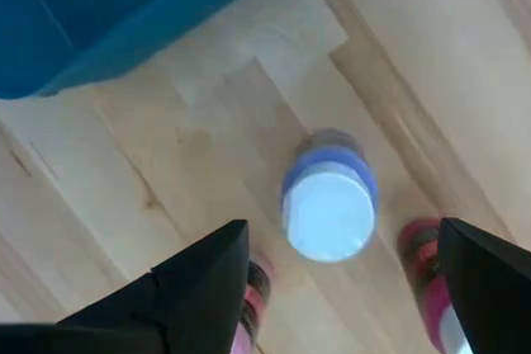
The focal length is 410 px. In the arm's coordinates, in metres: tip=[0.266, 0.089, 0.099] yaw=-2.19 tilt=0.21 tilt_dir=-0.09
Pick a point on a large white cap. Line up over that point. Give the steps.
Large white cap: at (330, 215)
Spot straight below the gripper: (354, 228)
Error right in the image: about -0.007 m
Error up in the image: about 0.003 m
Image right, in the arm's axes = (cos(yaw), sin(yaw)) = (cos(-2.19), sin(-2.19)) = (-0.580, -0.814)
Image up, in the arm's axes = (-sin(yaw), cos(yaw)) = (0.814, -0.580)
Move = error right * image right + error up * image up = -0.007 * (-0.580, -0.814) + 0.003 * (0.814, -0.580) = (0.007, 0.004) m
New position = tip + move = (0.266, 0.089) + (0.007, 0.004) = (0.273, 0.093) m
Length of the move = sqrt(0.007^2 + 0.004^2) = 0.008 m
Lined up to begin with (within 0.02 m)? 0.008 < 0.02, so yes
